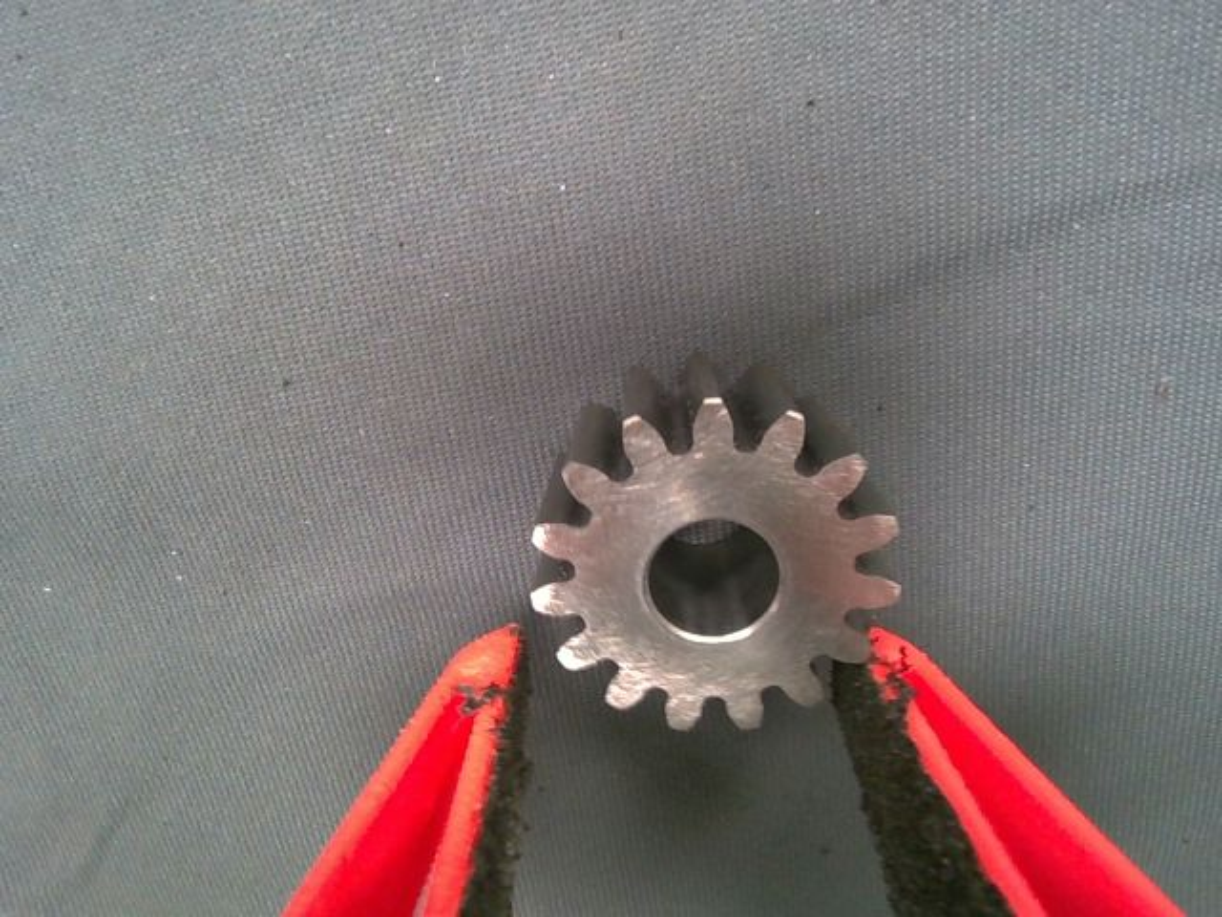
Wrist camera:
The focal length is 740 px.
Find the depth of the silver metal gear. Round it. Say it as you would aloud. ten centimetres
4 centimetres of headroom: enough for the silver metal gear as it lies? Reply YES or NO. YES
